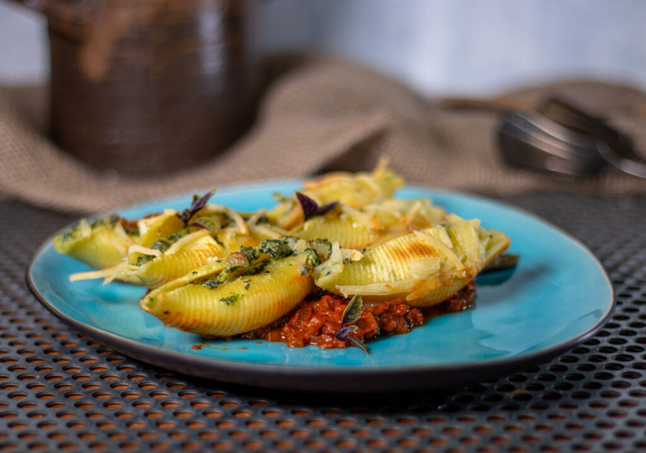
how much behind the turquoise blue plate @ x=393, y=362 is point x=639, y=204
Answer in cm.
20.6 cm

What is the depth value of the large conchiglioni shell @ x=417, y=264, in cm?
38.4 cm

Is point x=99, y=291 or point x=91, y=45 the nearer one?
point x=99, y=291

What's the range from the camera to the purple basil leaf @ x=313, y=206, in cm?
42.0 cm

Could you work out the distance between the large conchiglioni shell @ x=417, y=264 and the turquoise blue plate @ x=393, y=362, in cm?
4.3 cm

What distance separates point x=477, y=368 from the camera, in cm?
32.5 cm

